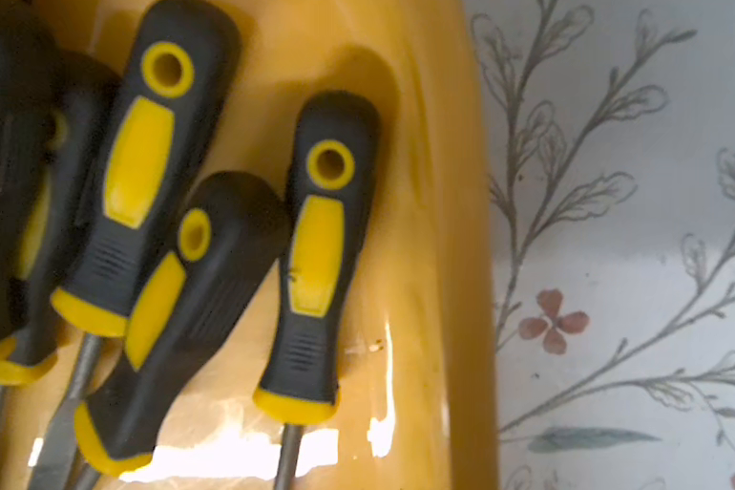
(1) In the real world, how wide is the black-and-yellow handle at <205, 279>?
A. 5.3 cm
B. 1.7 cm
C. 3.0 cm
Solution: B
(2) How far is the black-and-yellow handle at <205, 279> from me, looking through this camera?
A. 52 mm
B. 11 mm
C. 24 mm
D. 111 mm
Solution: D
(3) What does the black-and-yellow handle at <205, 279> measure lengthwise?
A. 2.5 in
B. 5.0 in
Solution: A
